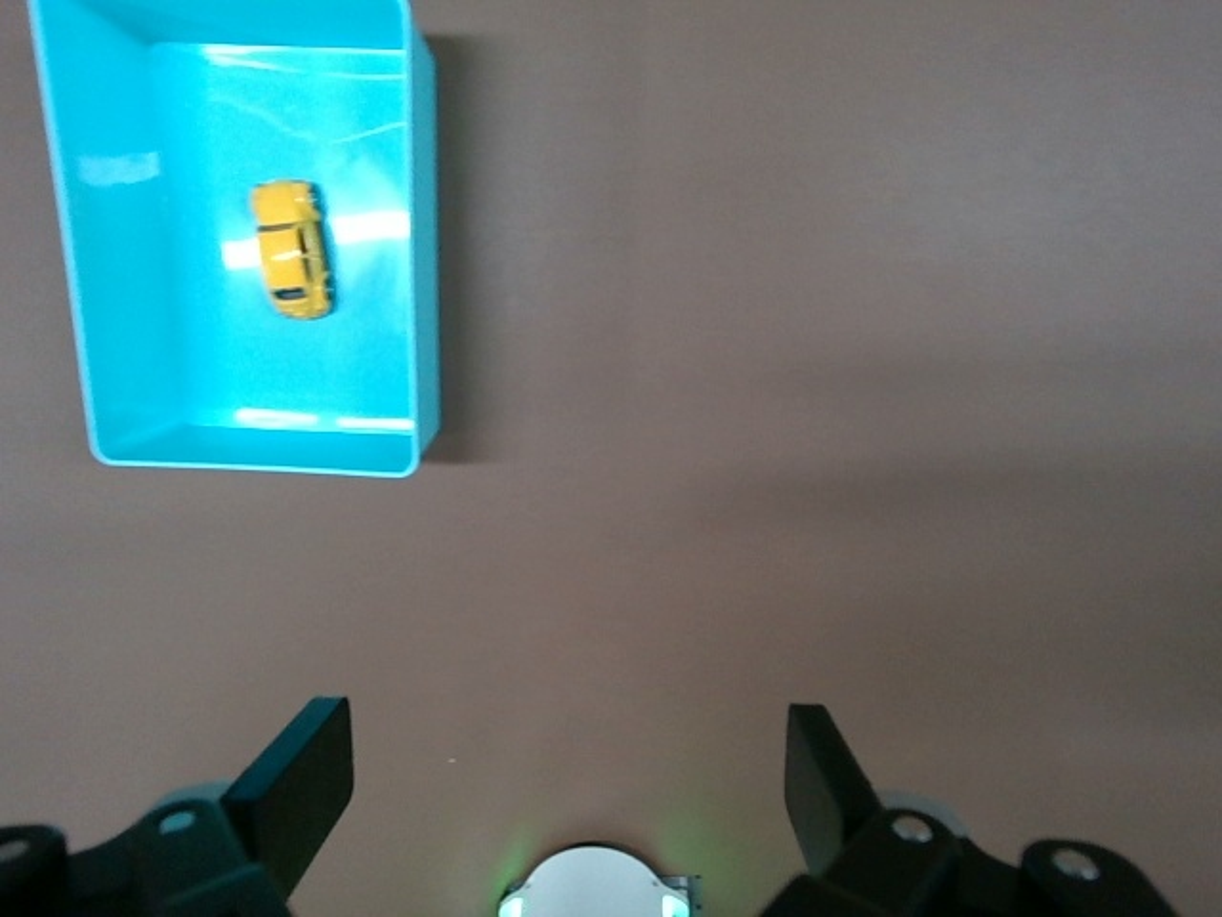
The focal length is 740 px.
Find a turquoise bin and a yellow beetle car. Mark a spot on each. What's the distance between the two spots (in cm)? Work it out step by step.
Turquoise bin: pixel (424, 249), depth ≈ 54.7 cm
Yellow beetle car: pixel (291, 247), depth ≈ 56.6 cm
Gap across the image ≈ 10.9 cm
Depth gap = 56.6 - 54.7 = 1.9 cm
Straight-line distance = sqrt(gap across the image^2 + depth gap^2) = sqrt(10.9^2 + 1.9^2) = 11.1 cm
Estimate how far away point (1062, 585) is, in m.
0.654
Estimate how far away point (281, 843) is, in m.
0.120
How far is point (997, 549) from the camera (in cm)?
64.7
